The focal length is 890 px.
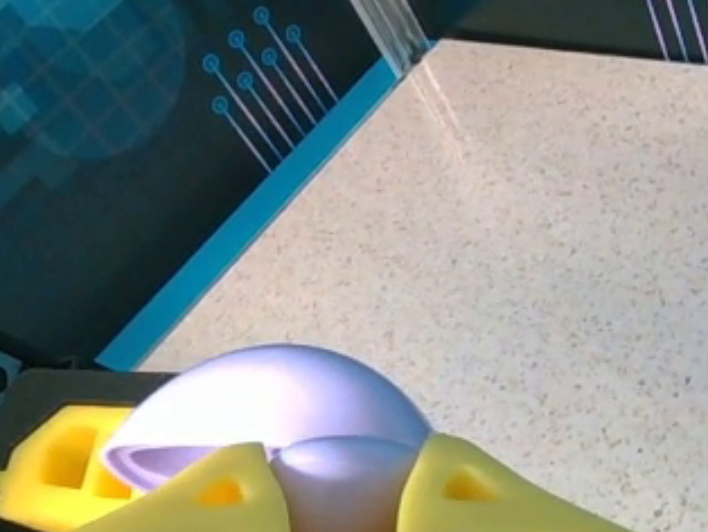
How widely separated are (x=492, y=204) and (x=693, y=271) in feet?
0.594

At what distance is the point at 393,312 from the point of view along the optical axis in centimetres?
69.1

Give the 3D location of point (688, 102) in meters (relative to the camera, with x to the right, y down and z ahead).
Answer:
(0.262, -0.128, 0.686)

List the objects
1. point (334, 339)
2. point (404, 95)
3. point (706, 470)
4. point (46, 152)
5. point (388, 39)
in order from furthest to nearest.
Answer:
point (388, 39)
point (404, 95)
point (46, 152)
point (334, 339)
point (706, 470)

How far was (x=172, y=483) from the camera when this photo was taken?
3.26 inches

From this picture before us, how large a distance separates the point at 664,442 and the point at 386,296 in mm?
253

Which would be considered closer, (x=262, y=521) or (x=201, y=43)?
(x=262, y=521)

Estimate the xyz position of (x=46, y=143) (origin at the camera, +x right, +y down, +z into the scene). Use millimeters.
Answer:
(-274, -109, 770)

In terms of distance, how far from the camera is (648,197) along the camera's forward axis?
0.644 meters

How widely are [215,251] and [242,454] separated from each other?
0.794 meters

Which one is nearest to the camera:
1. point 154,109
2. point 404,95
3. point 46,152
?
point 46,152

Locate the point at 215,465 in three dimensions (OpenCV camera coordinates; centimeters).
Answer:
(-1.3, 1.9, 8.7)

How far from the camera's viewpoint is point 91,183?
80.6cm

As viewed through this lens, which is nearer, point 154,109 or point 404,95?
point 154,109

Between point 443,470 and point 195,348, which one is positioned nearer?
point 443,470

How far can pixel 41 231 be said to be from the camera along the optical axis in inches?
31.07

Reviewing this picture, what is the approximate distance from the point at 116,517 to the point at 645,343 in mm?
528

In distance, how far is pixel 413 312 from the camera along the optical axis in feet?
2.232

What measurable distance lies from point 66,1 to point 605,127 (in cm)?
47.2

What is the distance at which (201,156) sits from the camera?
0.872 m

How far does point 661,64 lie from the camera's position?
2.398 feet

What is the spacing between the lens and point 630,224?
0.633 m
